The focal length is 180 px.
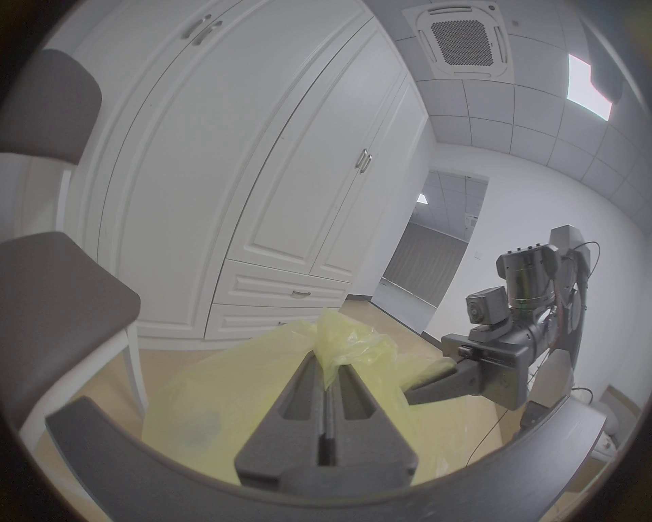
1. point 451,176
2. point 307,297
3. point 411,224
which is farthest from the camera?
point 411,224

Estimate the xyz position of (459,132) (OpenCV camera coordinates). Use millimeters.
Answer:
(1989, -1936, 1850)

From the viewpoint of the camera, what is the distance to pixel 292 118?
0.48 m

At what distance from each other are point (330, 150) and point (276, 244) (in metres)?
0.43

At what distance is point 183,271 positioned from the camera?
46.0 cm

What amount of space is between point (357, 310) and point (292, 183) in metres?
1.83

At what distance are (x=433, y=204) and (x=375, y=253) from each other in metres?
3.73

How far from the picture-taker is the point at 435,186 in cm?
367.4

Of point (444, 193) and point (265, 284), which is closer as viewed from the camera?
point (265, 284)

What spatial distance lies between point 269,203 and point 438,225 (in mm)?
6534

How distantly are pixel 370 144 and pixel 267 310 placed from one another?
92.0cm

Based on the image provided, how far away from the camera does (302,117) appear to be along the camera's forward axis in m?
0.49

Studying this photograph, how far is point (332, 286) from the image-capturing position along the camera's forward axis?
3.287 feet

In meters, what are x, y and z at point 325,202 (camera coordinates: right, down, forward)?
(-0.002, -0.253, 0.722)

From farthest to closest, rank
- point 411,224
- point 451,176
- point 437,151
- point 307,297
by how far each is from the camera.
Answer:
1. point 411,224
2. point 451,176
3. point 437,151
4. point 307,297

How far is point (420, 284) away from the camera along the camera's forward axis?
15.633ft

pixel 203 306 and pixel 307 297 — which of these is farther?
pixel 307 297

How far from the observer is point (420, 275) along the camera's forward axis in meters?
4.81

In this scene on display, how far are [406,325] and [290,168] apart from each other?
2600 mm

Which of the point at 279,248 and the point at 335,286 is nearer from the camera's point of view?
the point at 279,248

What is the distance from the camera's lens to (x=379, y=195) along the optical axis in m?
0.94

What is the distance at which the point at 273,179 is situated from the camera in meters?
0.54

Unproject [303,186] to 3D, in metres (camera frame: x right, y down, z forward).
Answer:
(-0.084, -0.280, 0.624)
